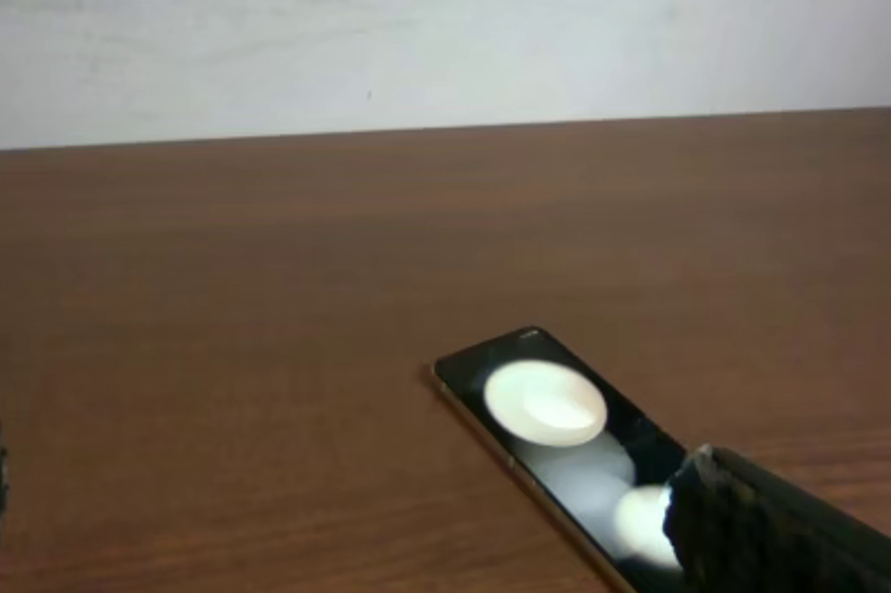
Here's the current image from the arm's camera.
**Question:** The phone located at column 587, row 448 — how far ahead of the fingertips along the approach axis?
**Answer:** Roughly 17.1cm.

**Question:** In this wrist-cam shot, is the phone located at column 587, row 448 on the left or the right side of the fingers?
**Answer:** Right.

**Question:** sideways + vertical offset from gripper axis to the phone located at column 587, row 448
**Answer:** Right 10.3cm and down 15.7cm.

